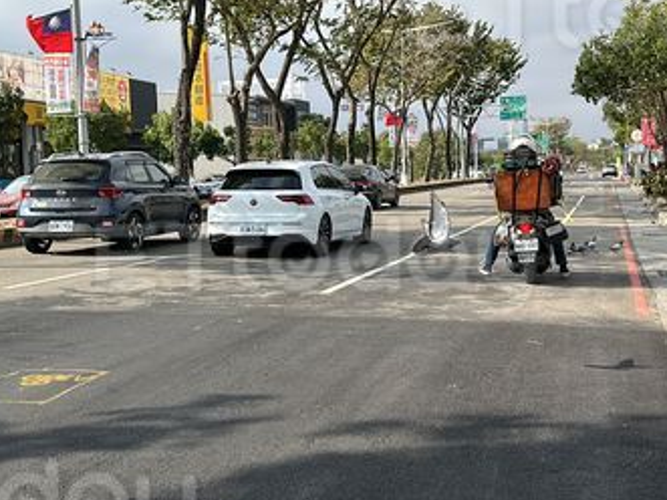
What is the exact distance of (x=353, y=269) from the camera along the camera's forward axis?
14533mm

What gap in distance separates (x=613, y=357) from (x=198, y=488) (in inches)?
173

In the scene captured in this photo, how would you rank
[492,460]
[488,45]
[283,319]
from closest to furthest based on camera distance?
[492,460]
[283,319]
[488,45]

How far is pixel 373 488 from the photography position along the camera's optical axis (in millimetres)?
4733

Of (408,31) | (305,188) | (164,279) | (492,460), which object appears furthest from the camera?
(408,31)

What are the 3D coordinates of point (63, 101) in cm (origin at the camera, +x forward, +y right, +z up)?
(3069, -828, 454)

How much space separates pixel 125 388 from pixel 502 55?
2558 inches

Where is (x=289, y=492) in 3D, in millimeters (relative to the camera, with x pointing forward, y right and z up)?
(4665, -207, -1129)

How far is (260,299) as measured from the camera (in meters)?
11.2

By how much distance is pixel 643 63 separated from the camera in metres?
34.7

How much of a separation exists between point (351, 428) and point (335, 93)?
4199 centimetres

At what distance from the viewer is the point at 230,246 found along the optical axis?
1676cm

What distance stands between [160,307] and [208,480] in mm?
5858

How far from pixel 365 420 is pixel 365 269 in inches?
338

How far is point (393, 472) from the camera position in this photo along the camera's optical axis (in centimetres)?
499

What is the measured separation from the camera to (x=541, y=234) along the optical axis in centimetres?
1281

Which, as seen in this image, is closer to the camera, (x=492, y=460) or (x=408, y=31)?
(x=492, y=460)

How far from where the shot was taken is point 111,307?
10525 millimetres

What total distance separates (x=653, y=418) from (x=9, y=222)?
750 inches

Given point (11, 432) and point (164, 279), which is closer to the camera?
point (11, 432)

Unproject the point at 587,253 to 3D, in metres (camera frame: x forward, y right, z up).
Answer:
(17.19, 4.30, -0.05)

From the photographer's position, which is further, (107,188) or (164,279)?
(107,188)

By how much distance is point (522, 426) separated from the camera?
233 inches
